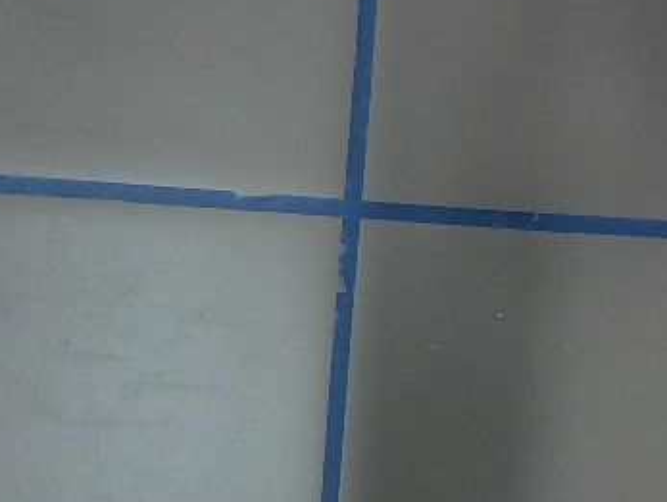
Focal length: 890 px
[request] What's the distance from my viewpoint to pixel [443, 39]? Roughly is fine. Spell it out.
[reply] Forty-eight centimetres
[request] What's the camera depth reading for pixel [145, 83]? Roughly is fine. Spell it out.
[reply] Forty-eight centimetres
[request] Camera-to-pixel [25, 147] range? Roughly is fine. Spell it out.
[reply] Forty-eight centimetres
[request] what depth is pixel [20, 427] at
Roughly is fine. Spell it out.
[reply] Fifty centimetres
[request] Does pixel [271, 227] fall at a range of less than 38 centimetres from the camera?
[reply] No
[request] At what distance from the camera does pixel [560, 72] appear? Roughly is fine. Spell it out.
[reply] Forty-eight centimetres
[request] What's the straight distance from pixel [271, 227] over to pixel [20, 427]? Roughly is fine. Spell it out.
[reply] Eighteen centimetres
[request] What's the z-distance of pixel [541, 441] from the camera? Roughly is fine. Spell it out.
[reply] Fifty centimetres
